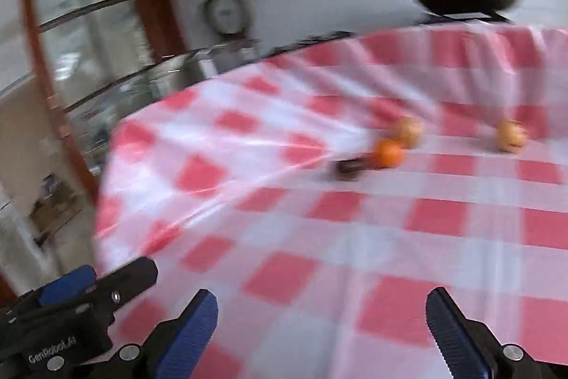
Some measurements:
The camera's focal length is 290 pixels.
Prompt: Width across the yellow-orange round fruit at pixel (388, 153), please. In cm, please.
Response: about 4.2 centimetres

